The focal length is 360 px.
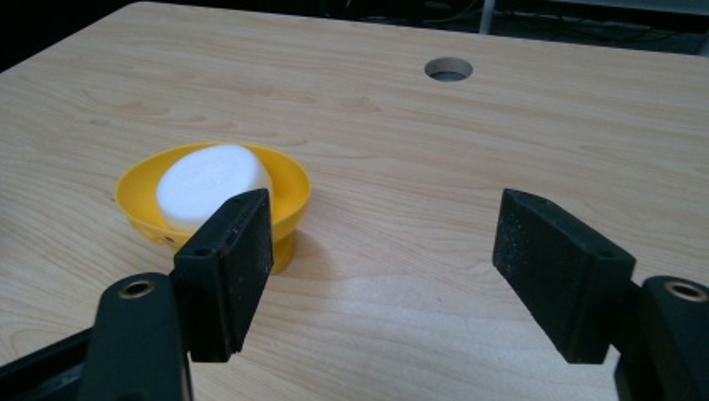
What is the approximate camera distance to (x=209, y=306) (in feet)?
0.23

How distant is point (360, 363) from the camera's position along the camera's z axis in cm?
19.8

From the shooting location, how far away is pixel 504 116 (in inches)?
12.82

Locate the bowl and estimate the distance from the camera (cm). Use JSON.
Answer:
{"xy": [288, 201], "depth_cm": 22.8}

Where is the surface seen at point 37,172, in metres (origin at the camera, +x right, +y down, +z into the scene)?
(-0.291, -0.025, 0.332)

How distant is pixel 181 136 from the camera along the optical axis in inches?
13.70

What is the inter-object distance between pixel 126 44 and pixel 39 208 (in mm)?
295

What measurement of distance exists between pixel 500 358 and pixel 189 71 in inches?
17.07

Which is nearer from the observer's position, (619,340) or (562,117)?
(619,340)

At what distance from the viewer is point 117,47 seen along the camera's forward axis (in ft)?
1.60

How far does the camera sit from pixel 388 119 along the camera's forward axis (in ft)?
1.10

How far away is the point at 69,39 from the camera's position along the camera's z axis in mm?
519

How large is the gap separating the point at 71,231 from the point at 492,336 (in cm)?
31.3

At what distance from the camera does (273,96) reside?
37.8 centimetres

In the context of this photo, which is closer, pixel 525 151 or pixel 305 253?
pixel 305 253

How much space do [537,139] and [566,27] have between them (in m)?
1.68

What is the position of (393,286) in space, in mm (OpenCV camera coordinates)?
(25, 54, 226)

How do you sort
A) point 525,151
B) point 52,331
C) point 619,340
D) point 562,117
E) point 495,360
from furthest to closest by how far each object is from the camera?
point 562,117
point 525,151
point 52,331
point 495,360
point 619,340
